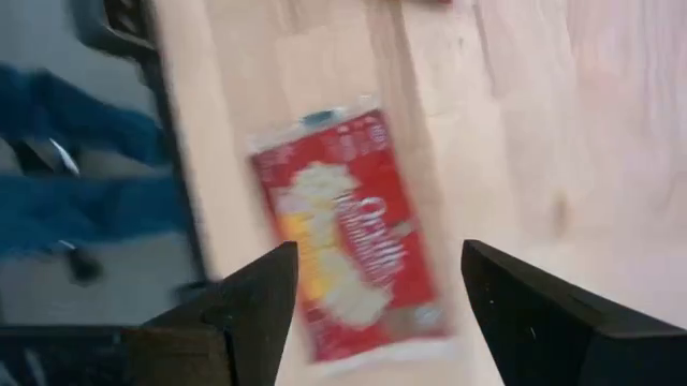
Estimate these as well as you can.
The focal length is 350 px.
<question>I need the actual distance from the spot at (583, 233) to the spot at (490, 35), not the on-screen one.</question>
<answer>My estimate is 13.9 centimeters.</answer>
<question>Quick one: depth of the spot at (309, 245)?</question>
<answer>Around 24.6 centimeters.</answer>
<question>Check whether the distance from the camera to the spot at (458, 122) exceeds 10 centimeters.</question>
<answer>Yes</answer>
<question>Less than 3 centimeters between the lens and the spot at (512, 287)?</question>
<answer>No</answer>
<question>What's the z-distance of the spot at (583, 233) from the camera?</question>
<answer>It's roughly 21.9 centimeters from the lens.</answer>
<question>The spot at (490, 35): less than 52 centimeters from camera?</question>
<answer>Yes</answer>
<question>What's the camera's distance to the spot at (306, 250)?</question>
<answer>24.7 centimeters, roughly.</answer>
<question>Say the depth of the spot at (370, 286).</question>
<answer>23.7 centimeters from the camera.</answer>
